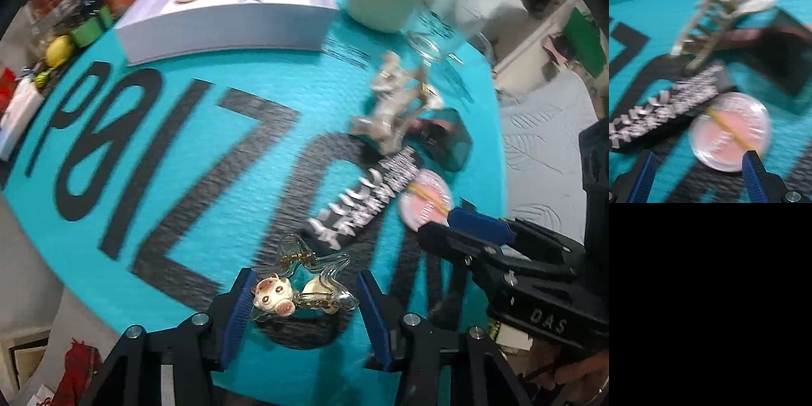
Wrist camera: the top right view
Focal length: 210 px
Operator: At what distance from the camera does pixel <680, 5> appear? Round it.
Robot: around 21cm
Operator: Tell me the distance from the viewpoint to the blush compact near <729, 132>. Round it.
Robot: around 14cm
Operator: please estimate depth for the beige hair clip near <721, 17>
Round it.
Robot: around 14cm
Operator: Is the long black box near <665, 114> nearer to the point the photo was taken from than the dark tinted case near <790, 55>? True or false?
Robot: false
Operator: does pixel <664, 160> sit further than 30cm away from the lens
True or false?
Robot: false
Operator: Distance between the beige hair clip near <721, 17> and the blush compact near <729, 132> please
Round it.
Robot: around 8cm
